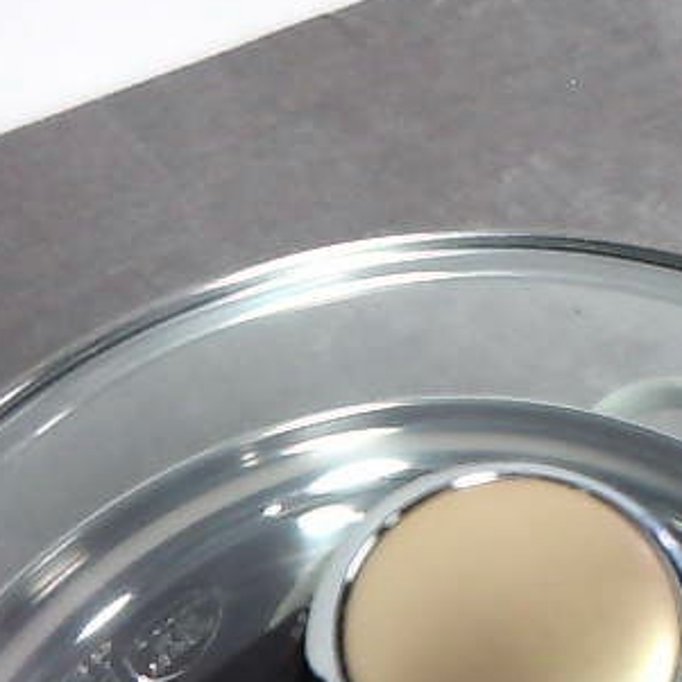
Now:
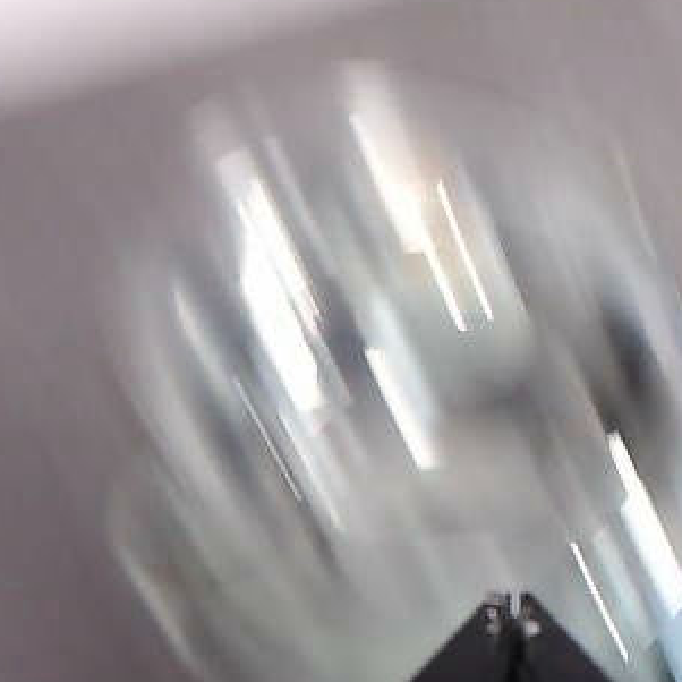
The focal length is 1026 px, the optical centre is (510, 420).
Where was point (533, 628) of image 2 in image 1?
on the gripper
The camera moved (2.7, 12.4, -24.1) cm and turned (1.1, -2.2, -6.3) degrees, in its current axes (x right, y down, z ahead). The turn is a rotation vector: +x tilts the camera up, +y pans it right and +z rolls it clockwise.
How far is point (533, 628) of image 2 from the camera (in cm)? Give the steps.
Match in image 1: it moves with the camera, so can't triangulate
Depth ≈ 11.8 cm
